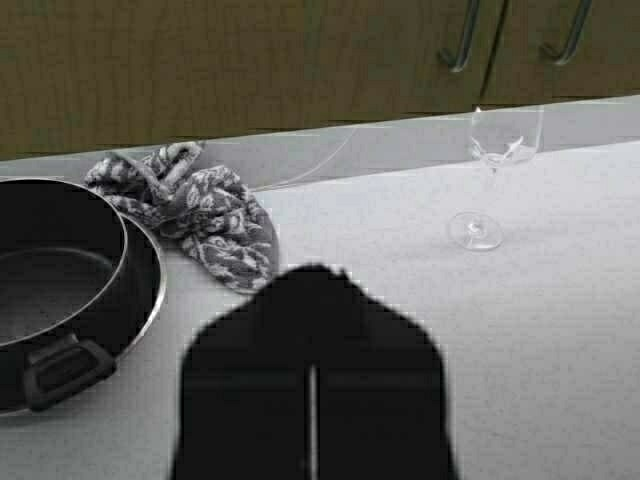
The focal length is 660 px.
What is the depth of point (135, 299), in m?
0.670
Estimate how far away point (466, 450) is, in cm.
62.5
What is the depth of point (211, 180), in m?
0.797
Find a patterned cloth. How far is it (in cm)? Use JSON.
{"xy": [200, 216], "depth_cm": 76.8}
